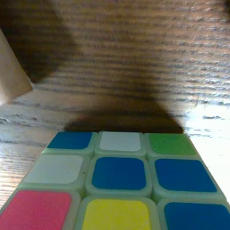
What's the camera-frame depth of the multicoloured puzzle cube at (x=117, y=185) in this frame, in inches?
2.5
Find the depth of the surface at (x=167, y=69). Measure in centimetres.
8.0
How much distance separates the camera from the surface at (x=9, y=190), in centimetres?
11.0
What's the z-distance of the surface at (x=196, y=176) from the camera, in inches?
2.7
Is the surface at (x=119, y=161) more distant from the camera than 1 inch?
yes
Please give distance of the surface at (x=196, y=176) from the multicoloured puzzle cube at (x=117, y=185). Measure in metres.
0.026
